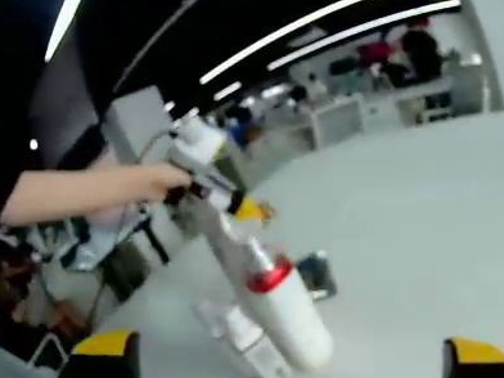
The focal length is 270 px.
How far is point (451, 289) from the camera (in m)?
0.261
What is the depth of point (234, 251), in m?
0.225
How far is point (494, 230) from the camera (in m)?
0.301
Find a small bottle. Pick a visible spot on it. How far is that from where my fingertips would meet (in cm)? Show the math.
Where the fingertips would meet: at (310, 326), depth ≈ 12.8 cm
Small bottle: at (278, 302), depth ≈ 21.0 cm
Ahead = object depth - fingertip depth = 21.0 - 12.8 = 8.2 cm
Right of the fingertips ≈ -1.8 cm
Down from the fingertips ≈ 1.5 cm
Straight-line distance = √(ahead² + right² + down²) = √(8.2² + (-1.8)² + 1.5²) = 8.5 cm
